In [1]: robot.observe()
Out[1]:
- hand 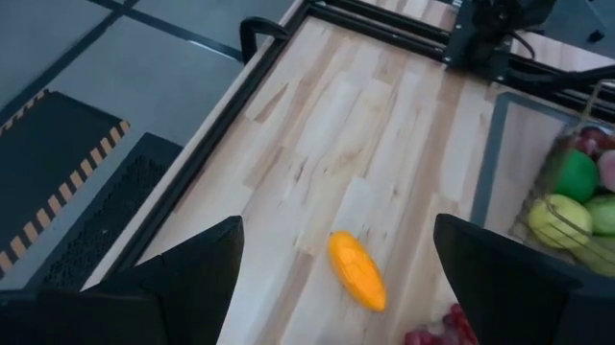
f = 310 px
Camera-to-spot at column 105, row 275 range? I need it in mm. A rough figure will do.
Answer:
414 millimetres
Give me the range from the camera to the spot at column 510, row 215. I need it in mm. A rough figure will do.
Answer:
506 millimetres
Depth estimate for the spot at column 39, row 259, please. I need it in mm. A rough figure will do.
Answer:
1234 millimetres
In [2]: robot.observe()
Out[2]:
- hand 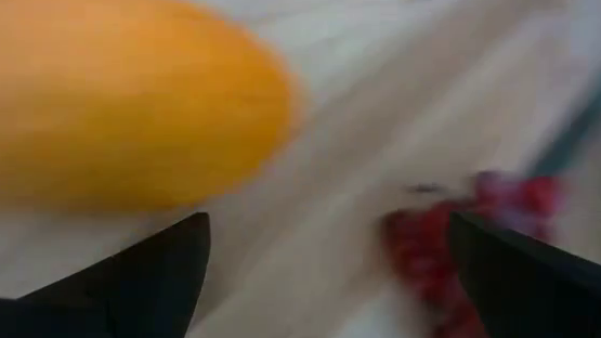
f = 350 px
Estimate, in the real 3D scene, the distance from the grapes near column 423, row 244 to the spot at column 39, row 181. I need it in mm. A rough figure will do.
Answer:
149 millimetres
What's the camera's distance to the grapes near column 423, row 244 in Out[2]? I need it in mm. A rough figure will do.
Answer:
159 millimetres
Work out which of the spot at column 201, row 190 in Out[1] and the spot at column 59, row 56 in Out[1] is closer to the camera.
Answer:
the spot at column 201, row 190 in Out[1]
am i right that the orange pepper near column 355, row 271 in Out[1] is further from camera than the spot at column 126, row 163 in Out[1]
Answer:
no
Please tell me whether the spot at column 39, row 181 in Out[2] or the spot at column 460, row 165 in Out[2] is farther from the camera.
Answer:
the spot at column 460, row 165 in Out[2]
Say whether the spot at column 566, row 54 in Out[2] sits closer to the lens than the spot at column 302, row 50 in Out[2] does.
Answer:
no
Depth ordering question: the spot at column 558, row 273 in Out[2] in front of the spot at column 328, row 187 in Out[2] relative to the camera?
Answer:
yes
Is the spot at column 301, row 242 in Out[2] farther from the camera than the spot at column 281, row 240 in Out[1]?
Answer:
no
